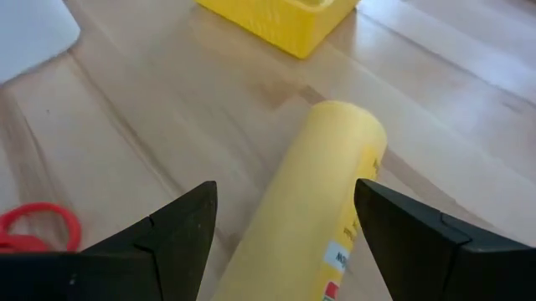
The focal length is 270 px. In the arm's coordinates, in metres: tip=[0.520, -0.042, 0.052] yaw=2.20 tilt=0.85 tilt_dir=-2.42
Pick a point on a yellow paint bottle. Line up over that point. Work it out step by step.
Yellow paint bottle: at (287, 263)
Going straight down, the gripper lands at: (294, 205)
Gap right in the image: about -0.004 m
Gap up in the image: about -0.024 m
Image right, in the arm's axes = (cos(yaw), sin(yaw)) = (cos(2.20), sin(2.20)) = (-0.589, 0.808)
Image up, in the arm's axes = (-sin(yaw), cos(yaw)) = (-0.808, -0.589)
Move = gap right * image right + gap up * image up = -0.004 * (-0.589, 0.808) + (-0.024) * (-0.808, -0.589) = (0.022, 0.011) m
Goal = tip + move = (0.520, -0.042) + (0.022, 0.011) = (0.542, -0.031) m
Distance to move = sqrt(0.022^2 + 0.011^2) = 0.025 m
Lined up before moving (within 0.02 m)? 0.025 >= 0.02, so no
